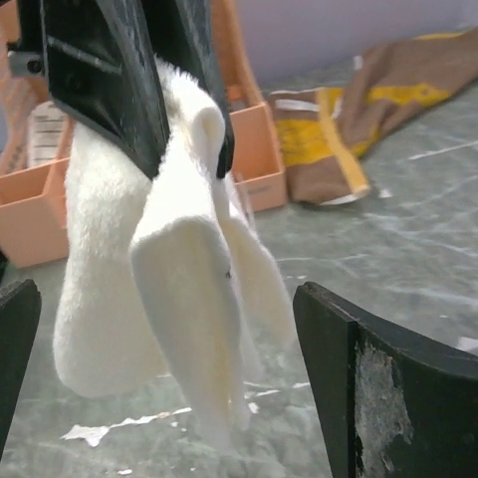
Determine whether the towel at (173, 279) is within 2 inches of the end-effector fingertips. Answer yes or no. Yes
